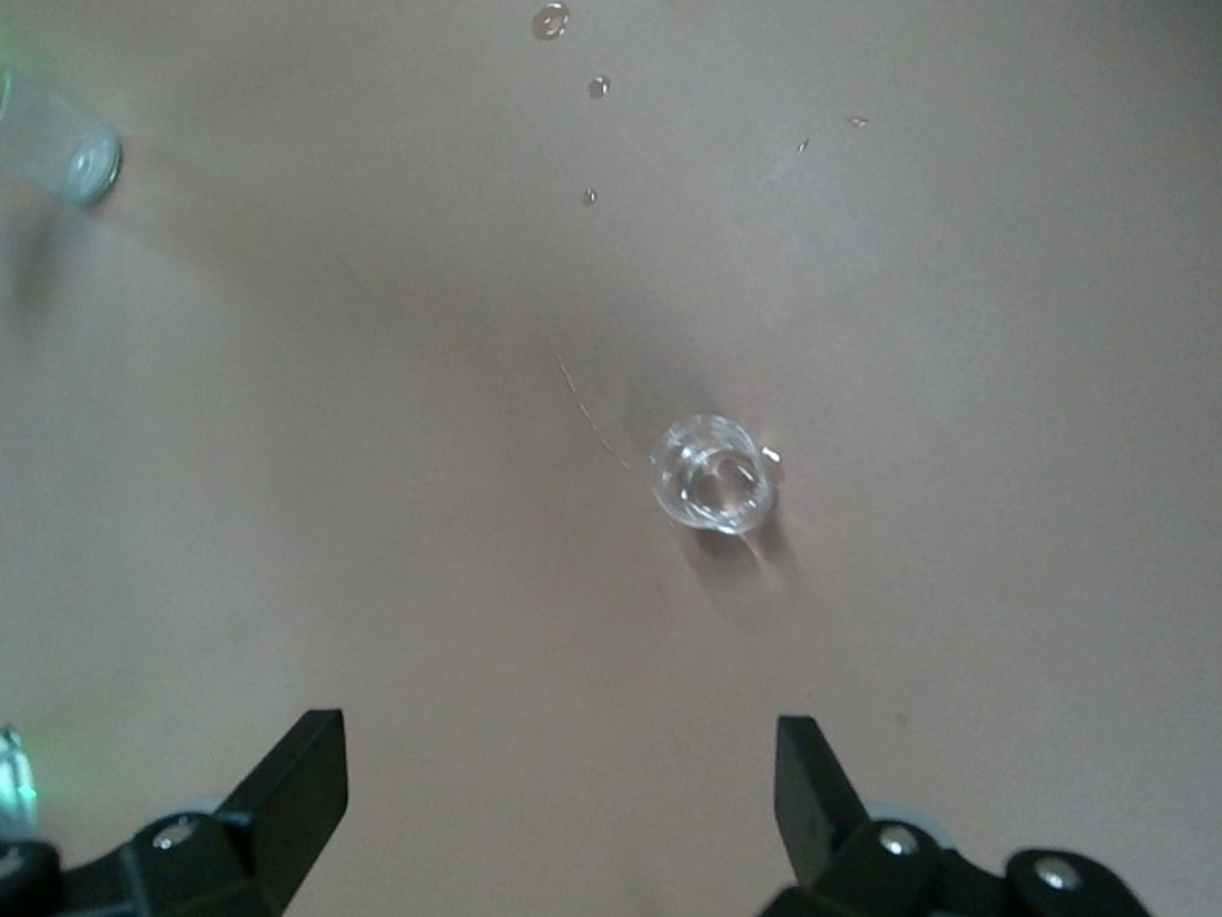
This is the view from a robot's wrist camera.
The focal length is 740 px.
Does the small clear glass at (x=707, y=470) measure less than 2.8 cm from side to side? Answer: No.
